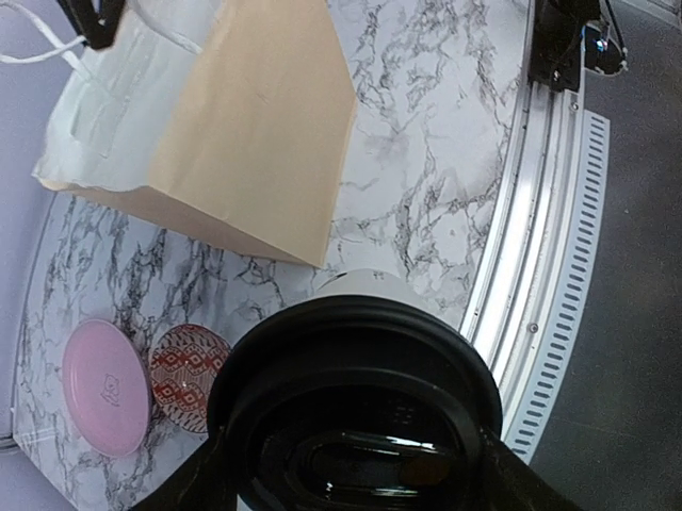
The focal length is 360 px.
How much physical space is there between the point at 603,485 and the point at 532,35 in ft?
1.882

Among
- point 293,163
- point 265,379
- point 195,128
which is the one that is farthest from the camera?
point 293,163

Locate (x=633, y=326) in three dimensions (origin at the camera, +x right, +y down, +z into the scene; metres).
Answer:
(0.317, 0.070, 0.309)

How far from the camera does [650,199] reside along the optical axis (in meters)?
0.321

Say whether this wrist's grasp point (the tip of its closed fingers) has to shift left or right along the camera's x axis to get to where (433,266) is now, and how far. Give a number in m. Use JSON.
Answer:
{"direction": "right", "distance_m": 0.087}

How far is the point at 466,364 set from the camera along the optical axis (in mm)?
87

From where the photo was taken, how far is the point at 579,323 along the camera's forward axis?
324mm

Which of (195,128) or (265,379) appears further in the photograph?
(195,128)

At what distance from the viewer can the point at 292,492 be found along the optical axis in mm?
82

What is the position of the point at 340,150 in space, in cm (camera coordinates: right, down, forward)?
(-0.8, -12.3, 38.2)

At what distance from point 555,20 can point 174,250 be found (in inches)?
22.26

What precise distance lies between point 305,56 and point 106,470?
612 millimetres

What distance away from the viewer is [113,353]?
0.422 m

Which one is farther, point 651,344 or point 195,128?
point 651,344

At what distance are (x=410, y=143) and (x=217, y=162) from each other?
0.273m

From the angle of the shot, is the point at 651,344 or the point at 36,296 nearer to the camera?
the point at 651,344

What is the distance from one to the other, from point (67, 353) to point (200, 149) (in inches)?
19.25

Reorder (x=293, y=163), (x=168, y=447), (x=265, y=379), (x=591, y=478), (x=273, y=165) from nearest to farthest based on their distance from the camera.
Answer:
(x=265, y=379) → (x=273, y=165) → (x=293, y=163) → (x=591, y=478) → (x=168, y=447)

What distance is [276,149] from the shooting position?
0.227 metres

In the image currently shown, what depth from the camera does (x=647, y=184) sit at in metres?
0.324

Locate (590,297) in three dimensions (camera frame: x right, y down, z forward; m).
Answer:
(0.261, 0.037, 0.325)

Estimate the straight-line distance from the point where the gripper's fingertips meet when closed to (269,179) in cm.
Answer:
17.7

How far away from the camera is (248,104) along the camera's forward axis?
0.181 metres

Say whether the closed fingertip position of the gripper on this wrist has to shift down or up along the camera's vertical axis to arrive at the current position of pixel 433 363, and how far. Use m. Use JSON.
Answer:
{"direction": "up", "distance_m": 0.029}

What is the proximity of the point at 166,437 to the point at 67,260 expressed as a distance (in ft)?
1.112

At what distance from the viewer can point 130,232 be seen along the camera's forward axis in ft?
1.483

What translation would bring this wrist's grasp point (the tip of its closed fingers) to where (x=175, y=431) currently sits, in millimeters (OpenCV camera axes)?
(-223, 165, 301)
